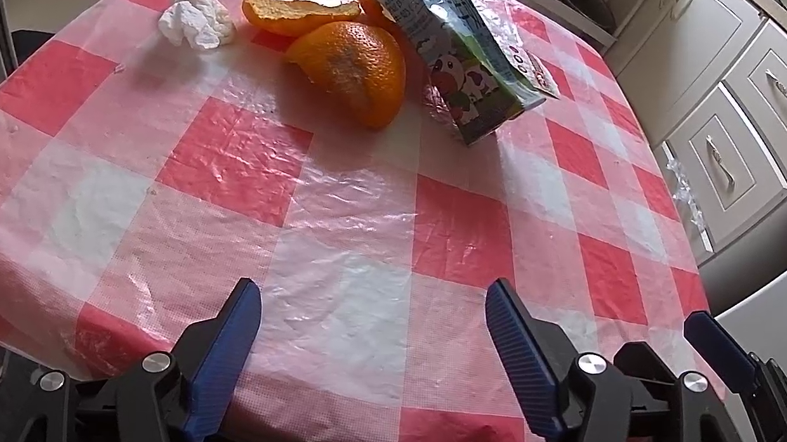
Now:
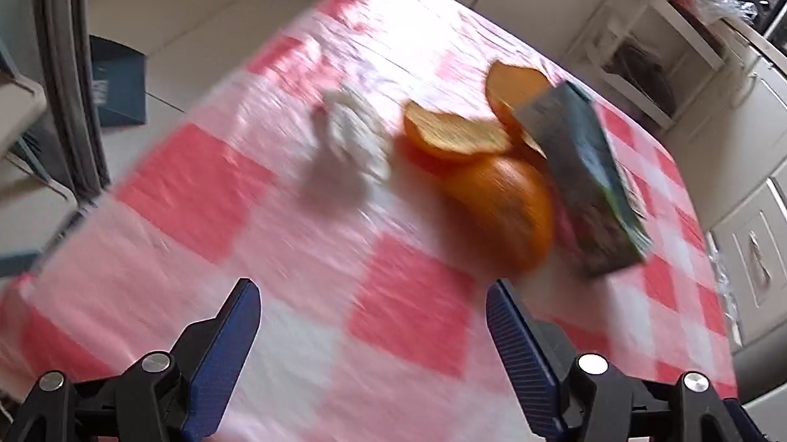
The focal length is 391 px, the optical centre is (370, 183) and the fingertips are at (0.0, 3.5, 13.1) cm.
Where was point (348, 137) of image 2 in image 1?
[176, 19]
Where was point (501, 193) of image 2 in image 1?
[332, 46]
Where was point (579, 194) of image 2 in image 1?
[434, 46]
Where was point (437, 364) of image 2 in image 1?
[254, 210]
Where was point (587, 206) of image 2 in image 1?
[445, 56]
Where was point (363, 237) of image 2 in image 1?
[191, 102]
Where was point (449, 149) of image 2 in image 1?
[281, 18]
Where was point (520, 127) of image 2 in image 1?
[378, 3]
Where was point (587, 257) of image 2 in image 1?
[459, 115]
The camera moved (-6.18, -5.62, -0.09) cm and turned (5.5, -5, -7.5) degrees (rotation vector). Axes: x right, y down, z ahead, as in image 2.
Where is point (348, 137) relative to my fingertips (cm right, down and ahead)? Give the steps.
Same point in image 1: (176, 19)
Lens distortion: too large to triangulate
Depth ~ 18.5 cm
Right of the camera = (x - centre x) * depth / focal length = (348 - 370) * 18.5 / 391 = -1.0 cm
Down from the camera = (y - centre y) * depth / focal length = (137 - 183) * 18.5 / 391 = -2.2 cm
From the fingertips = (right, down, depth) - fingertips = (-1.0, -2.2, 18.5) - (0.0, 3.5, 13.1) = (-1.0, -5.7, 5.4) cm
Would the fingertips close on that exact spot? no
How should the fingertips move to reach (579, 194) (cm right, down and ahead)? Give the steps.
Same point in image 1: (434, 46)
Lens distortion: too large to triangulate
Depth ~ 21.0 cm
Right of the camera ~ 12.5 cm
Down from the camera ~ 0.6 cm
From the fingertips = (right, down, depth) - fingertips = (12.5, 0.6, 21.0) - (0.0, 3.5, 13.1) = (12.5, -2.9, 7.9) cm
Would the fingertips close on that exact spot? no
